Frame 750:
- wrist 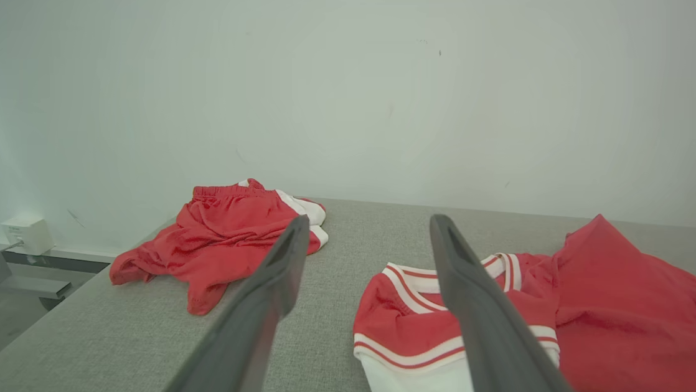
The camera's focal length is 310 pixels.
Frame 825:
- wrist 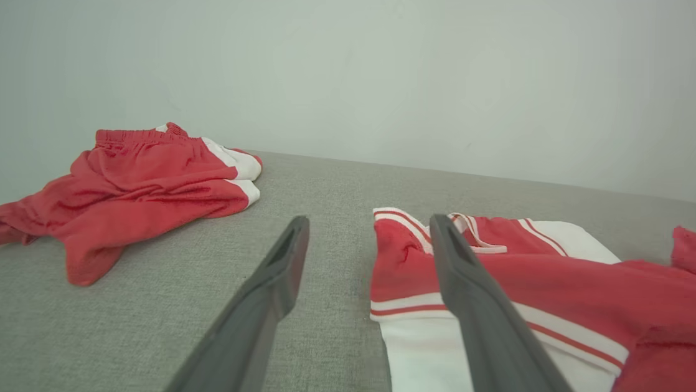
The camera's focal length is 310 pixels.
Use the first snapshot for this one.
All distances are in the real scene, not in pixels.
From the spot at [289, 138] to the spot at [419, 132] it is 10.6 in.
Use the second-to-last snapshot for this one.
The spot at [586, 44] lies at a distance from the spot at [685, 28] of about 7.3 in.
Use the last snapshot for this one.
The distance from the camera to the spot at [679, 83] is 21.0 in.
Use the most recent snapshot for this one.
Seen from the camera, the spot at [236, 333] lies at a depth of 2.6 in.
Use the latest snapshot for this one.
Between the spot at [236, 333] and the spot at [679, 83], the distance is 34.0 in.
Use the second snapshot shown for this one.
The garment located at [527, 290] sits 7.1 in from the camera.
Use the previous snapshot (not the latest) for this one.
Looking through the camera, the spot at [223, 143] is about 26.0 in away.
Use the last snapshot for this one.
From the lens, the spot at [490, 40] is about 20.5 in away.
